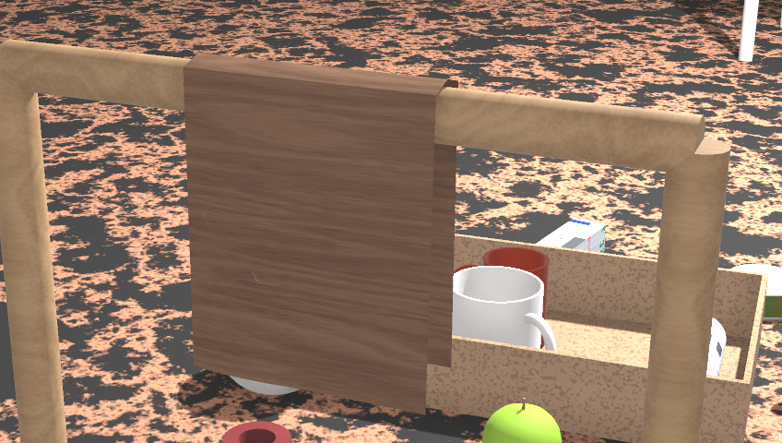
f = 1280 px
**Question:** In three-dimensional space, how far apart are point 580,237 and point 174,233?
A. 0.51m
B. 0.73m
**Answer:** A

**Question:** Work out how far point 431,401 is from the camera's viewpoint.
A. 1.19m
B. 2.08m
C. 3.63m
**Answer:** A

**Question:** Quick sanity check: point 520,348 more than 1.9m out from the camera?
A. Yes
B. No
**Answer:** B

